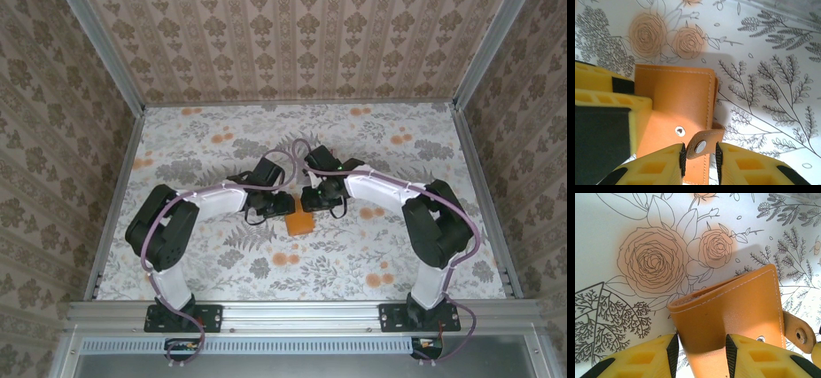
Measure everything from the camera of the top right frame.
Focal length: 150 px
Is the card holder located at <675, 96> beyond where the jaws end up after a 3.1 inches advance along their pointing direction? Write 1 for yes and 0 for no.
0
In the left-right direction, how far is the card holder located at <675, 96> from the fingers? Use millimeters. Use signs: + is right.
-20
